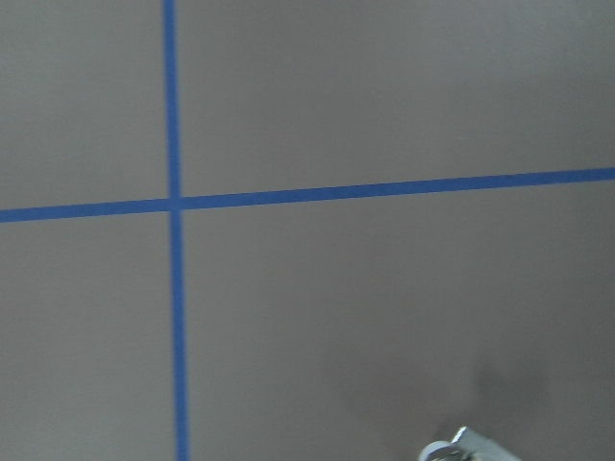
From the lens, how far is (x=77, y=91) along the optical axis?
1.172ft

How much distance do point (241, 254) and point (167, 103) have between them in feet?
0.443

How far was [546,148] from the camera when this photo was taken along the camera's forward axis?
36.1 cm

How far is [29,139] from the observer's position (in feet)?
1.165

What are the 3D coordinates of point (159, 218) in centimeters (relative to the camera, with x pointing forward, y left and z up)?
(35.4, 11.7, 1.1)

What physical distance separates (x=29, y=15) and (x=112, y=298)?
0.786ft

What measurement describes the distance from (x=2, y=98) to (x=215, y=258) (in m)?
0.215

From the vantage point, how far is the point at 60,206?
35.3 cm

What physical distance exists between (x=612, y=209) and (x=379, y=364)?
0.743 ft

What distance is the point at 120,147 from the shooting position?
356mm

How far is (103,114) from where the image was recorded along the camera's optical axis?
1.170ft

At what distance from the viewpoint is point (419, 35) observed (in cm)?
36.4

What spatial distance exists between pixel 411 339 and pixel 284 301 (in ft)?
0.343

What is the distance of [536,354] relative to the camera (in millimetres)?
353

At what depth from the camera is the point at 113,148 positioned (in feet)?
1.167

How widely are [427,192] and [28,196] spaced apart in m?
0.318

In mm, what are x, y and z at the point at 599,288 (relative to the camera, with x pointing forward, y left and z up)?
(356, -234, -45)

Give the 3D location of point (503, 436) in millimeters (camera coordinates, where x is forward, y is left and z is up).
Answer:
(350, -154, -161)
